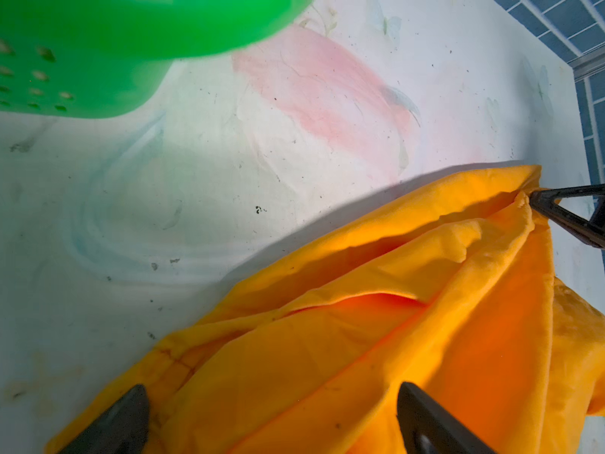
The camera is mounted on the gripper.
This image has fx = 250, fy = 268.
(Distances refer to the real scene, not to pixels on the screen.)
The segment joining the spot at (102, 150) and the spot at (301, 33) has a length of 15.1 cm.
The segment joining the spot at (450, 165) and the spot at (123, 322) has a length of 31.1 cm.
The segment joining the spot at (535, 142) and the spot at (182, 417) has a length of 57.9 cm.
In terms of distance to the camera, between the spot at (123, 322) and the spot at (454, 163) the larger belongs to the spot at (454, 163).
